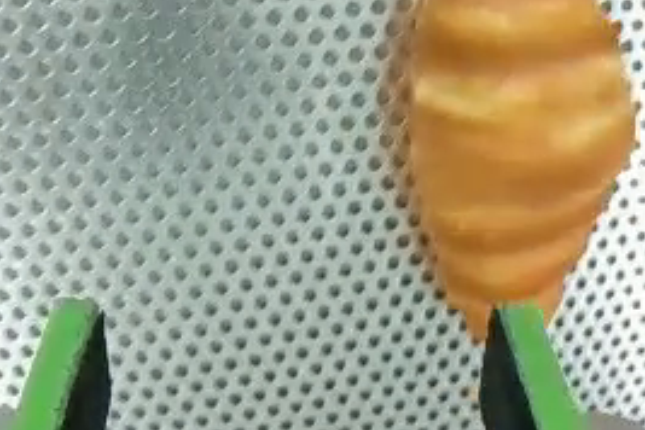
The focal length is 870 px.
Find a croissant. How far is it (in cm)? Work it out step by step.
Location: (520, 90)
Edges: (409, 106), (634, 106)
Apparent size = 634 - 409 = 225 px
Physical size ≈ 6.5 cm
Depth = focal length * physical size / apparent size = 870 * 6.5 / 225 = 25.1 cm
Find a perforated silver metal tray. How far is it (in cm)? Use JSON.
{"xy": [6, 10], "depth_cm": 24.3}
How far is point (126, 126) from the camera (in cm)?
25.7
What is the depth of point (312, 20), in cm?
25.9
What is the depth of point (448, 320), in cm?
28.9
